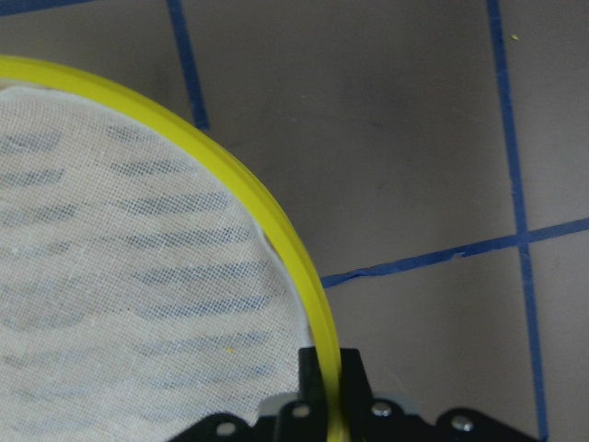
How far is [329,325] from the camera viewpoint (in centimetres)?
13.8

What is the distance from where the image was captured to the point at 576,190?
0.36 m

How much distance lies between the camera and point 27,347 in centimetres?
16.4

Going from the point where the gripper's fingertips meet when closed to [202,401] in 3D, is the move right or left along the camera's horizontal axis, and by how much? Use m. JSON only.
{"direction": "left", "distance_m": 0.049}

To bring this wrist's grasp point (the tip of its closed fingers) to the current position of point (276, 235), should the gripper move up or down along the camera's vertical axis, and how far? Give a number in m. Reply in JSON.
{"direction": "up", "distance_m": 0.053}

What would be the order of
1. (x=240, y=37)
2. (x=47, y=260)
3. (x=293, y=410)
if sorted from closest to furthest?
(x=293, y=410), (x=47, y=260), (x=240, y=37)

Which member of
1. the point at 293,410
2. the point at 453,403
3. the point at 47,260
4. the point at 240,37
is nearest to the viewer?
the point at 293,410

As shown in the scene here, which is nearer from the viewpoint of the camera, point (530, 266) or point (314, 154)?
point (314, 154)

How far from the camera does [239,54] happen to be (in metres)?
0.31

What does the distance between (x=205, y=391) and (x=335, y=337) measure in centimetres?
6.4

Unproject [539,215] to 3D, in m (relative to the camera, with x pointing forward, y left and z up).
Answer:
(0.357, -0.203, 0.005)

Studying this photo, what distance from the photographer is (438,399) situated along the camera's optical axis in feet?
1.22

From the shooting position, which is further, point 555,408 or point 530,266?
point 555,408

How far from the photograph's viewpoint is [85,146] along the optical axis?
0.15 meters

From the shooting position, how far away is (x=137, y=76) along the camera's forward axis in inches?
12.01

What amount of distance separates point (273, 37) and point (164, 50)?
0.08 m

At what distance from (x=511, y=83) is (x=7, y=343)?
0.36 m

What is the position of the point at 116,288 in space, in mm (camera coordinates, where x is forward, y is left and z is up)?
(165, 69, -26)

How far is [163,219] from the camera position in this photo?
161 mm

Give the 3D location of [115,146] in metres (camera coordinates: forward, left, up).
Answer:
(0.155, 0.065, 0.027)

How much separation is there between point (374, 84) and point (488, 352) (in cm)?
24.6

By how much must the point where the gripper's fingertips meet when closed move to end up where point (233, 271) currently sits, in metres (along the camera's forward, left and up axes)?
(0.003, 0.036, 0.038)

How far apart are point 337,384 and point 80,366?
0.333 feet

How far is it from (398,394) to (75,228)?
11.95 inches

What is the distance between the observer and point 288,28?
1.023 feet

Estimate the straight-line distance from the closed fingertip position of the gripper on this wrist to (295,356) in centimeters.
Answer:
1.5

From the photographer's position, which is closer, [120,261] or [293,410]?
[293,410]
